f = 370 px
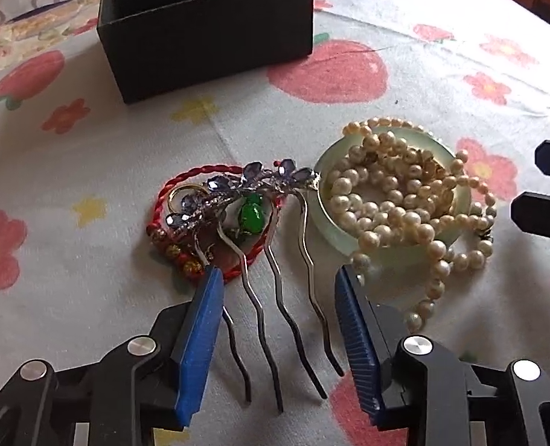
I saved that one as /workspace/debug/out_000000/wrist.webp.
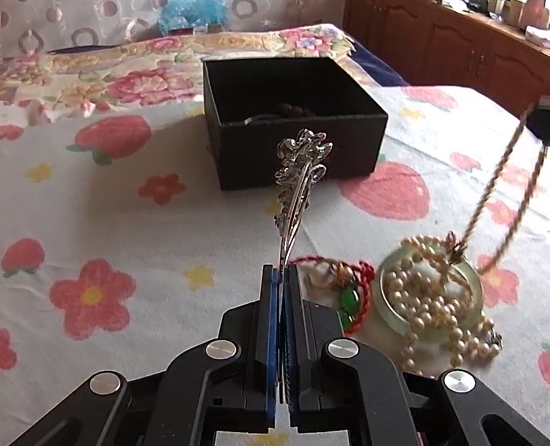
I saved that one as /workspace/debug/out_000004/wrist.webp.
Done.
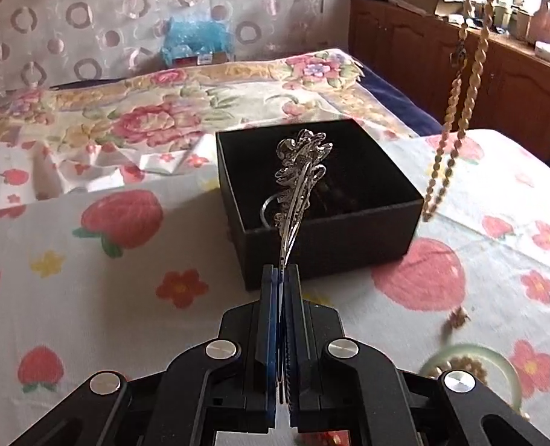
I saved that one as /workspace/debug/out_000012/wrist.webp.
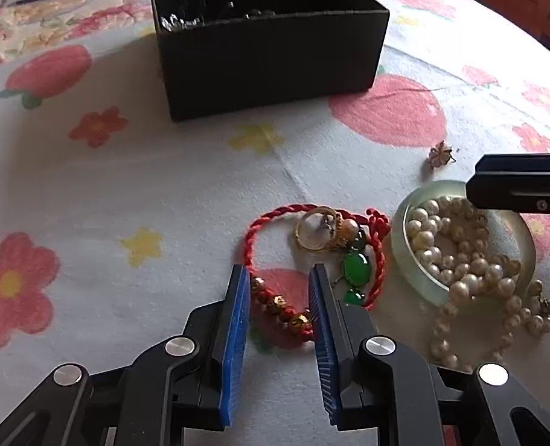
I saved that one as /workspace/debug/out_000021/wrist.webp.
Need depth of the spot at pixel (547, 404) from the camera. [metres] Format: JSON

{"value_m": 0.111}

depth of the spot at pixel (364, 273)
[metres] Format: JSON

{"value_m": 0.143}

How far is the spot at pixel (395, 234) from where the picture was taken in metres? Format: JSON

{"value_m": 0.151}

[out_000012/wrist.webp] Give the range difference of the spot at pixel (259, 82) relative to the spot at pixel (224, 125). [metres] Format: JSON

{"value_m": 0.247}

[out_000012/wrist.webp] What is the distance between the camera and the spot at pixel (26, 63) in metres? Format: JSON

{"value_m": 1.561}

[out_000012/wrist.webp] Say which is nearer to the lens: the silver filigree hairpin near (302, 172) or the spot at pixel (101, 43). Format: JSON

{"value": "silver filigree hairpin near (302, 172)"}

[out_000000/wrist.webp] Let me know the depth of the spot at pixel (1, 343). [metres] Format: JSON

{"value_m": 0.126}

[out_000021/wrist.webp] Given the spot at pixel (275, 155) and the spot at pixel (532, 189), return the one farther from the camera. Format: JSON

{"value": "spot at pixel (275, 155)"}

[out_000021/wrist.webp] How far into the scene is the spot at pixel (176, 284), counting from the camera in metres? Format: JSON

{"value_m": 0.142}

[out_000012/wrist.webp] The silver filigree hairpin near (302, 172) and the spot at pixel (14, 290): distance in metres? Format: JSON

{"value_m": 0.248}

